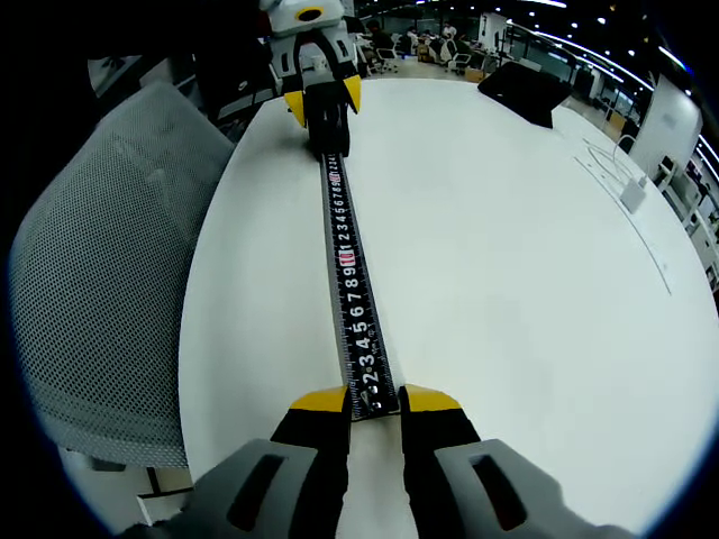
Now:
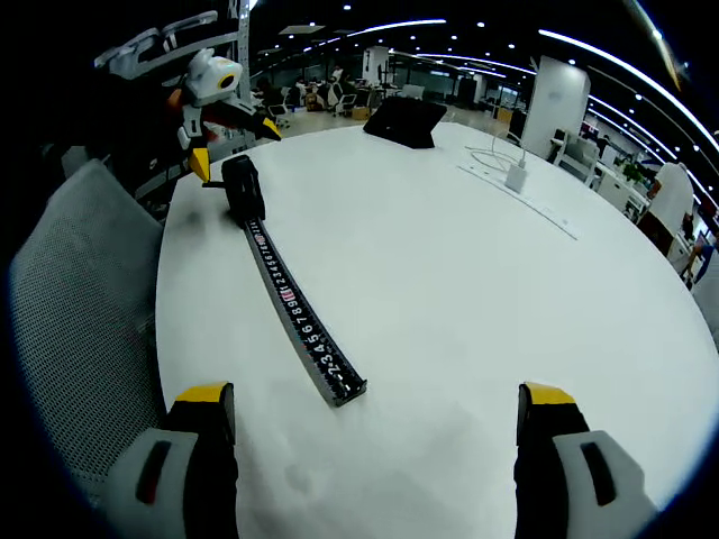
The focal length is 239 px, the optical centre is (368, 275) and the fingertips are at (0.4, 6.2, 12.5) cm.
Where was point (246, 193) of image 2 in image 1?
[329, 123]
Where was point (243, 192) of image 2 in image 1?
[325, 121]
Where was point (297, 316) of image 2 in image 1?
[349, 290]
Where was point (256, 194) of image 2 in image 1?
[341, 126]
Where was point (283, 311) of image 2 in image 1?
[335, 278]
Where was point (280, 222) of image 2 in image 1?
[363, 162]
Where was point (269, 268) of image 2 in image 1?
[334, 217]
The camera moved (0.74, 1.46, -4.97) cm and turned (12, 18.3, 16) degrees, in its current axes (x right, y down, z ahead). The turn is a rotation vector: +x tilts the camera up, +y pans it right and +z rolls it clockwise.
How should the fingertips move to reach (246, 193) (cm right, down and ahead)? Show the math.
Same point in image 1: (329, 123)
Lens distortion: too large to triangulate
Estimated depth: about 25.8 cm
Right of the camera: about -15.3 cm
Down from the camera: about -10.3 cm
From the fingertips = (right, down, depth) - fingertips = (-15.3, -10.3, 25.8) - (0.4, 6.2, 12.5) = (-15.7, -16.5, 13.3) cm
Between the fingers? no
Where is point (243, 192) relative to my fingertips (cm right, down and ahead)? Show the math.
Same point in image 1: (325, 121)
Lens distortion: too large to triangulate
Estimated depth: about 25.5 cm
Right of the camera: about -15.6 cm
Down from the camera: about -10.4 cm
From the fingertips = (right, down, depth) - fingertips = (-15.6, -10.4, 25.5) - (0.4, 6.2, 12.5) = (-16.0, -16.6, 13.0) cm
Between the fingers? no
